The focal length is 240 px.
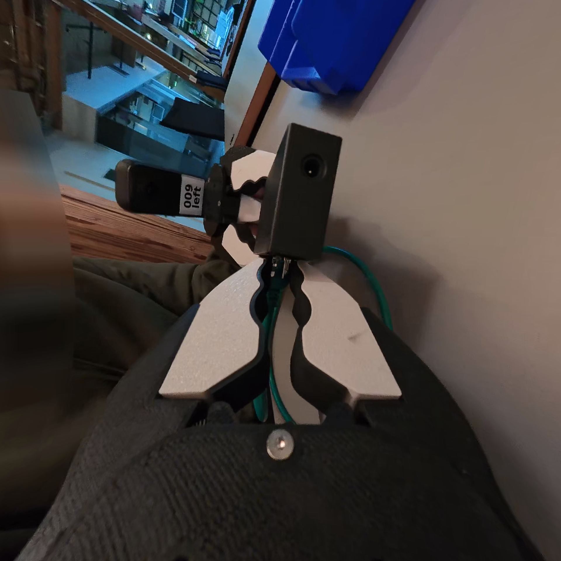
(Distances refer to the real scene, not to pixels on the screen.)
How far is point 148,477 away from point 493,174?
0.664 ft

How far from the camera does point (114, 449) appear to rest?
52 mm

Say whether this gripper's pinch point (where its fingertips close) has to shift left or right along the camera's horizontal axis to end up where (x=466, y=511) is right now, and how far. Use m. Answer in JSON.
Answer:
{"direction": "right", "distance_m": 0.033}

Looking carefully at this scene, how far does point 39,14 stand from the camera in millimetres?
3335

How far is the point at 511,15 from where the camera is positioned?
0.152 meters

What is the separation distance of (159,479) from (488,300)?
6.22 inches

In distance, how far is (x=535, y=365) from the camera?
0.104m

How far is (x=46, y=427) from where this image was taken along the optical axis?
28.1 centimetres

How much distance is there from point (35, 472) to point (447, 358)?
417 millimetres

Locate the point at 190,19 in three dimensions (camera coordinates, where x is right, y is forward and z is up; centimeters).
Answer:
(-177.4, 461.8, 512.8)

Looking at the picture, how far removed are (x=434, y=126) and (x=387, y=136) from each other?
49 mm

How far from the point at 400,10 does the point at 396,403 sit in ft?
1.189

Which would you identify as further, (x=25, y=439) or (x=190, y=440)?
(x=25, y=439)

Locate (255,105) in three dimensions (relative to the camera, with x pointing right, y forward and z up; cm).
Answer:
(-6.5, 62.4, 46.5)

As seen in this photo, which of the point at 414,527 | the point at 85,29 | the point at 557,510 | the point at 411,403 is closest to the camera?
the point at 414,527

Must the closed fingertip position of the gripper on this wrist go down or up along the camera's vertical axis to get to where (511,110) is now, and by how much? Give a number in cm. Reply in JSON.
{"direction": "up", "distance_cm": 9.2}

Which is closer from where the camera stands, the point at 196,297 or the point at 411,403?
the point at 411,403

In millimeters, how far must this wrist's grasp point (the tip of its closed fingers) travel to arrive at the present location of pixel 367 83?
272

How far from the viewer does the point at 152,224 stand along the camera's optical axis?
85.6 centimetres

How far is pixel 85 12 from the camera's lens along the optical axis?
11.027 ft

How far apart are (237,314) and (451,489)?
72 millimetres

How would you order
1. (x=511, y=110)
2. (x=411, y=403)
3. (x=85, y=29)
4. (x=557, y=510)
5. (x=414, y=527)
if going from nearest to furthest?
(x=414, y=527) → (x=411, y=403) → (x=557, y=510) → (x=511, y=110) → (x=85, y=29)

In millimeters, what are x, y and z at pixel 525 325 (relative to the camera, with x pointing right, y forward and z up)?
(115, 110, -21)

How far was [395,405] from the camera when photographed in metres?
0.062

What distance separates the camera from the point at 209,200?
0.251 m

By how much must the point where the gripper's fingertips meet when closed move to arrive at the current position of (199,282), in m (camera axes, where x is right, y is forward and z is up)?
(-0.154, 0.300, -0.011)

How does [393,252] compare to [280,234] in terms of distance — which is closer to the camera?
[280,234]
